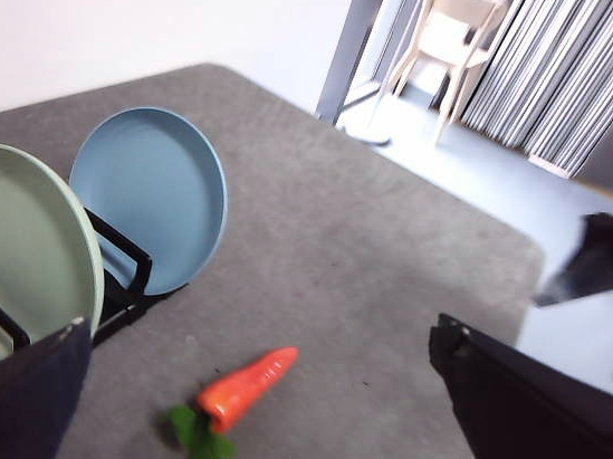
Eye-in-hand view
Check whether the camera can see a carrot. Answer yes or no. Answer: yes
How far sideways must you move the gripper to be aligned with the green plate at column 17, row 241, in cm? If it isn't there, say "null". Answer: left 22.8 centimetres
